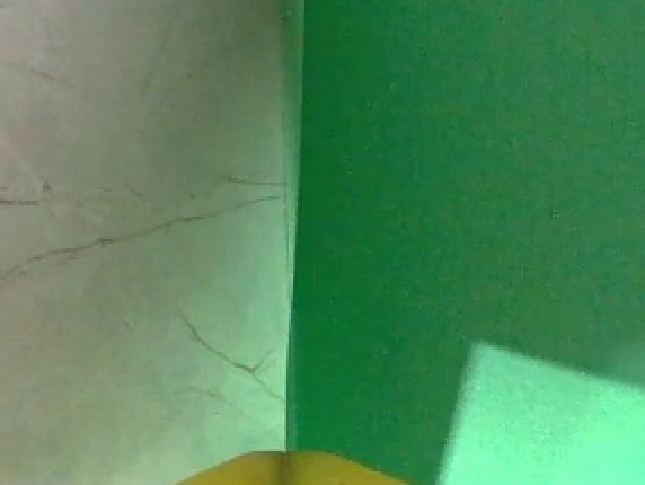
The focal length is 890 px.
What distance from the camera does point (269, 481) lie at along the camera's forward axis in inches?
3.32

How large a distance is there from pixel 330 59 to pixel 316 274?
2.8 centimetres

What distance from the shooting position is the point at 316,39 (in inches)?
4.16

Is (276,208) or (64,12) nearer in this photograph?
(64,12)

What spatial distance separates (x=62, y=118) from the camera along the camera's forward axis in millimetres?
90

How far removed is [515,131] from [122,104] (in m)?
0.050

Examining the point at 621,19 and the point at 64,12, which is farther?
the point at 621,19

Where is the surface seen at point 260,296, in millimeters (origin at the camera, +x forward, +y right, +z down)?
(117, -8, 7)

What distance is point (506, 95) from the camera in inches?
4.37

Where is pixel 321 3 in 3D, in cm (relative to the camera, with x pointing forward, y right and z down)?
(10.4, 0.0, -2.9)

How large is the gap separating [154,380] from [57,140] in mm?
33

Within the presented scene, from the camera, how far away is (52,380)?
0.097 m

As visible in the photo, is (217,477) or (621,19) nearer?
(217,477)

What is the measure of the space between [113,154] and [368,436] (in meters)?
0.058

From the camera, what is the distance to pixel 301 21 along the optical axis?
105 millimetres

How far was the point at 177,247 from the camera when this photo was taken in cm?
10.5

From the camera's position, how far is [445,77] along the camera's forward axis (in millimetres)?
110

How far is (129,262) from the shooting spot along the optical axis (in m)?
0.101

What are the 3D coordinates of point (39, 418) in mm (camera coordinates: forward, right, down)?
(97, -31, 19)

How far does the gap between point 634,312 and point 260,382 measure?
0.053 meters

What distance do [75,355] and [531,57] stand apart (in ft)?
0.213
